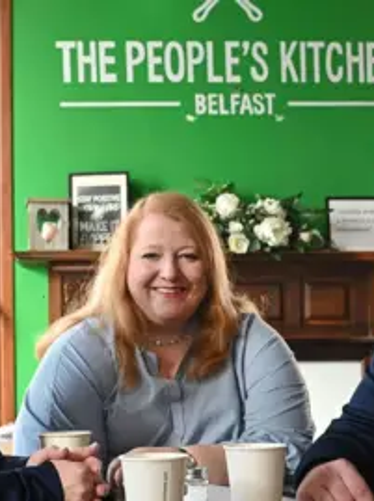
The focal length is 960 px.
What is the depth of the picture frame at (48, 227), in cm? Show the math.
Endpoints: (48, 199), (48, 251)
Physical size ≈ 23.0 cm
Size in the image = 251 - 199 = 52 px
Depth = focal length × physical size / size in the image = 960 × 23.0 / 52 = 424.6 cm
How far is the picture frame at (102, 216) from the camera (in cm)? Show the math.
Endpoints: (98, 172), (98, 250)
Physical size ≈ 35.2 cm
Size in the image = 250 - 172 = 78 px
Depth = focal length × physical size / size in the image = 960 × 35.2 / 78 = 433.2 cm
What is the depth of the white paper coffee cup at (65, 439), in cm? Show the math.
Endpoints: (40, 440), (92, 440)
Physical size ≈ 8.6 cm
Size in the image = 92 - 40 = 52 px
Depth = focal length × physical size / size in the image = 960 × 8.6 / 52 = 158.8 cm
